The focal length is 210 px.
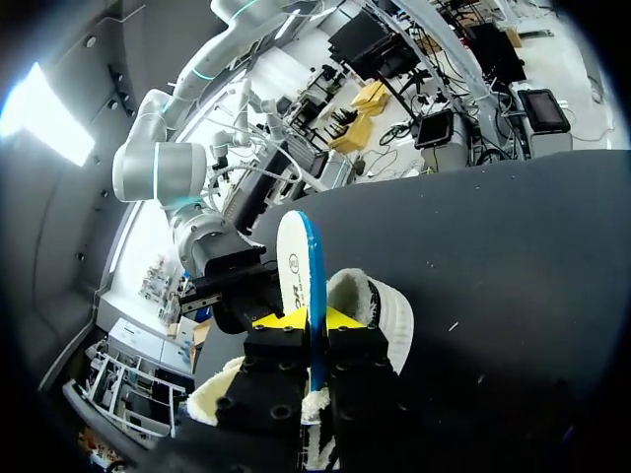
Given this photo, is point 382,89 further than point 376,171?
Yes

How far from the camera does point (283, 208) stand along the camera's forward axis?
51.0 centimetres

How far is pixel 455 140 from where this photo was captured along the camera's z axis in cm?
69.6

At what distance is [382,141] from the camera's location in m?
1.851

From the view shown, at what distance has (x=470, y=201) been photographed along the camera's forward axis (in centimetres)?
14.0

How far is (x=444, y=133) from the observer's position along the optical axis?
74.3 cm

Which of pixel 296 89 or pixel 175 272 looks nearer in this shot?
pixel 175 272

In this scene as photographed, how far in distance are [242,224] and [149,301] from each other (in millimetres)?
4318

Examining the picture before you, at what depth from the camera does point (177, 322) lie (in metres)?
3.511

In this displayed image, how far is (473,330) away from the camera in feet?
0.312

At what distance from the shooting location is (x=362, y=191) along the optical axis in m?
0.278

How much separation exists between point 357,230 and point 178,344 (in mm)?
4127

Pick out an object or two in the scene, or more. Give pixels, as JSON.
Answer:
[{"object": "fleece collar", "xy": [349, 290]}]

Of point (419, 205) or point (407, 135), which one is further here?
point (407, 135)

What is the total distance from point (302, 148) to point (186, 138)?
3.745 m

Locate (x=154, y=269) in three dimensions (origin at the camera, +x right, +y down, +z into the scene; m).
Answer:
(-3.658, 0.848, 3.572)

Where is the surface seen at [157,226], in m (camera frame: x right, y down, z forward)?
(-3.552, -0.125, 3.632)

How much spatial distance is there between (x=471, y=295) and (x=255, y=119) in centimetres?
228.8
